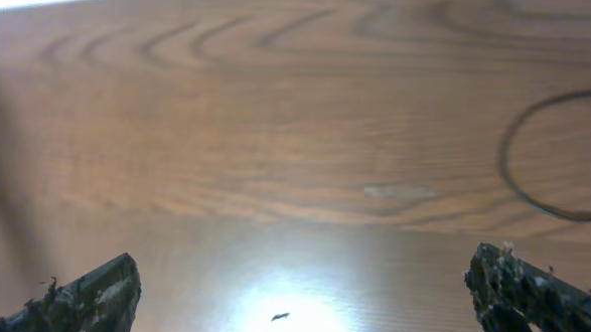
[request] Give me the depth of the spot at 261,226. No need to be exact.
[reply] Around 44 cm
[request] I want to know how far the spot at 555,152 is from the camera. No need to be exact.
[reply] Around 36 cm
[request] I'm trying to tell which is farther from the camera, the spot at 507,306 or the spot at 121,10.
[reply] The spot at 121,10
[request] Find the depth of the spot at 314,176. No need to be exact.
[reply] Around 43 cm
